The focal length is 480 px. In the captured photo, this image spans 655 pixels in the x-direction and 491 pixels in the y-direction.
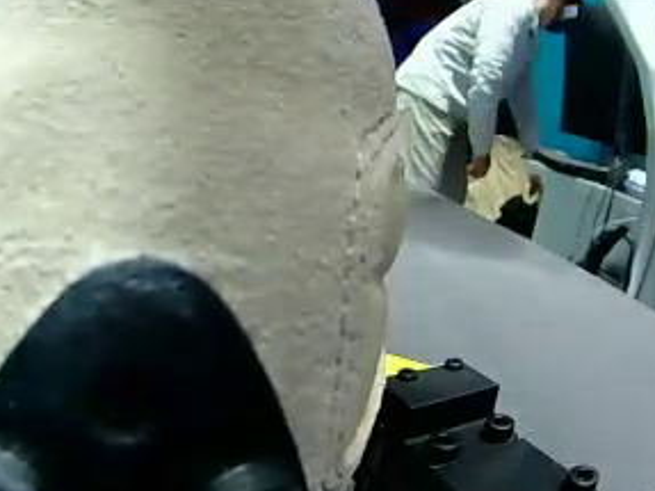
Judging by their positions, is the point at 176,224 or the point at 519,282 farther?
the point at 519,282

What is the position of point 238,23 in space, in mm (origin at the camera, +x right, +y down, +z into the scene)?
(-9, -25, 49)

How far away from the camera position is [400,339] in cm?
20.4

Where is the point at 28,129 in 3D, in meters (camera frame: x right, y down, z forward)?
(-0.031, -0.012, 0.042)

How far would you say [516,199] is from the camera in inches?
82.44

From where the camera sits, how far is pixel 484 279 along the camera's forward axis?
28.6 cm

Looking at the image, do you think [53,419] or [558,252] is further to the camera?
[558,252]

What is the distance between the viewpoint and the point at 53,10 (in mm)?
42

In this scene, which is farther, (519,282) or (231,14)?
(519,282)

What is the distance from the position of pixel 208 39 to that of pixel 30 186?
0.025 m

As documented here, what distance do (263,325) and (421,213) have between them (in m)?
0.365

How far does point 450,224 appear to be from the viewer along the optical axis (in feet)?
1.281

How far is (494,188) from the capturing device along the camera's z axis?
2.247m

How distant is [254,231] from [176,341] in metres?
0.014

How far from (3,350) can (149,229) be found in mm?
21

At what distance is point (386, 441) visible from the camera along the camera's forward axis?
0.081 meters

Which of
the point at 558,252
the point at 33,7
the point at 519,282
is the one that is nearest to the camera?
the point at 33,7

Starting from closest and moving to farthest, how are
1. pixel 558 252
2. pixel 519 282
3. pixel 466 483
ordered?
pixel 466 483, pixel 519 282, pixel 558 252

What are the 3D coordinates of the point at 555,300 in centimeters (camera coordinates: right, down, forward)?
(14.4, 3.7, 27.5)

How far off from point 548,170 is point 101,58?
4.123 ft

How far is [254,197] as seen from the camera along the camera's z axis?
5.2cm

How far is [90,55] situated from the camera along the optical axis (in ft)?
0.143
